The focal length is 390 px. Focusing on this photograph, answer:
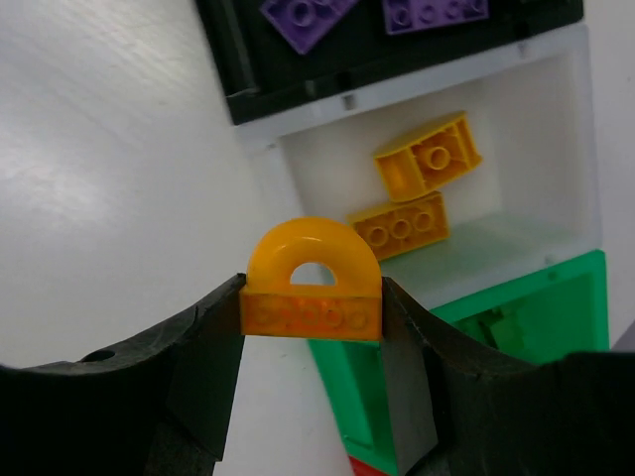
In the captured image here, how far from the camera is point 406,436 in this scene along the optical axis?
3.71 inches

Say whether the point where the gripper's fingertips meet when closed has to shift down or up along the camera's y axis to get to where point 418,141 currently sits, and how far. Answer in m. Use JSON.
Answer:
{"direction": "up", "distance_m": 0.072}

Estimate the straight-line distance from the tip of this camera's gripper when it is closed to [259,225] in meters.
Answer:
0.12

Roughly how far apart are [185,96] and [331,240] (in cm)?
16.4

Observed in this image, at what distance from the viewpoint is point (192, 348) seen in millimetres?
89

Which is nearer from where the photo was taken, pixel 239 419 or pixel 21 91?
pixel 21 91

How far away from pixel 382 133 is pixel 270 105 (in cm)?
9.3

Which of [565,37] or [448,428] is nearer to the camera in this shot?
[448,428]

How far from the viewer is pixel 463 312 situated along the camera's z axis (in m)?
0.22

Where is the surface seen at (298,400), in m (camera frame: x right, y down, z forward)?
(-0.021, 0.128, 0.302)

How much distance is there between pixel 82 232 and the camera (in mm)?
244

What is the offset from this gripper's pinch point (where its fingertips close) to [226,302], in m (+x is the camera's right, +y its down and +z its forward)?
(-0.024, 0.002, -0.032)

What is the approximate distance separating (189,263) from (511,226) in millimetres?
217

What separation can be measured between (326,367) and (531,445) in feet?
0.73

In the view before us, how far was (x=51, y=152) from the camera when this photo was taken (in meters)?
0.23

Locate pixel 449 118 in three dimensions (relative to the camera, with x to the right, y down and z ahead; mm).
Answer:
(76, -71, 236)

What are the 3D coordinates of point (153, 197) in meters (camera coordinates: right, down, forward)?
(-0.109, -0.024, 0.246)

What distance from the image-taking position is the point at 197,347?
9.3 cm

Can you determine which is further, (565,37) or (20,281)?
(20,281)

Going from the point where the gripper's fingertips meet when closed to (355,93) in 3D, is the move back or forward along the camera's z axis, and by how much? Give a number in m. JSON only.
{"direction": "forward", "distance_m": 0.027}

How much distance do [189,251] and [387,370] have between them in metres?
0.18

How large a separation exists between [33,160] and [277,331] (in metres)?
0.20

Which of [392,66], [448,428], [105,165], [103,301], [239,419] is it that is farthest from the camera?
[239,419]

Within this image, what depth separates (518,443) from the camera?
0.05 metres

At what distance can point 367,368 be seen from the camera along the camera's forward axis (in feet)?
0.91

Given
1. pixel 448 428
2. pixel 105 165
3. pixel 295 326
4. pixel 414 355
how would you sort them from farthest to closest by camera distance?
pixel 105 165, pixel 295 326, pixel 414 355, pixel 448 428

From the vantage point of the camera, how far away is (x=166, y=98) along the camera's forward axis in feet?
0.76
